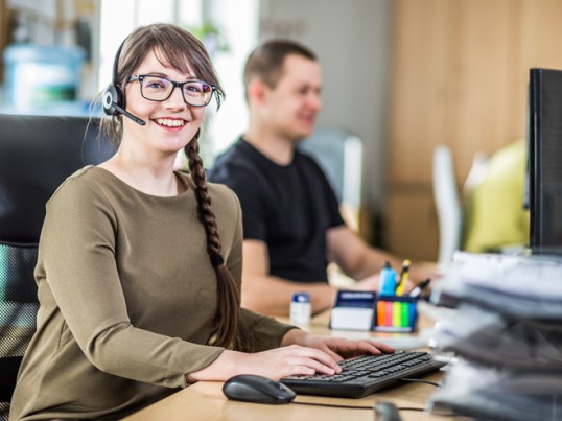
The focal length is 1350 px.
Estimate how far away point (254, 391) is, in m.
1.765
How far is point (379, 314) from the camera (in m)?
2.491
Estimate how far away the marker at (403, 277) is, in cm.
260.3
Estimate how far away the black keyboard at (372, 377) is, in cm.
188.2
